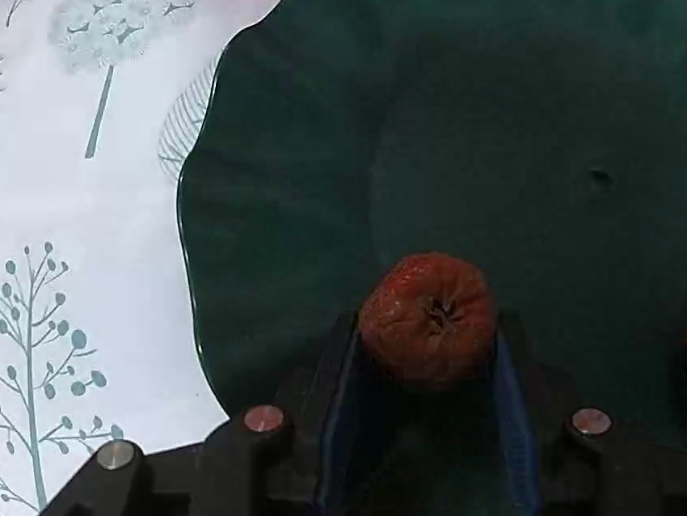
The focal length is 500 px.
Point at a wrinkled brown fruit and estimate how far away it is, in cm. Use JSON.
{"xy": [427, 322], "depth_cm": 10.6}
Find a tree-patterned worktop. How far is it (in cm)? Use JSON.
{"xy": [18, 107], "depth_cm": 16.1}
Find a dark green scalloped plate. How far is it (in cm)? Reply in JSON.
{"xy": [528, 75], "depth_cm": 16.6}
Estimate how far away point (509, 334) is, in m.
0.108
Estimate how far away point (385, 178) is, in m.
0.150
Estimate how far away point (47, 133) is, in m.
0.157
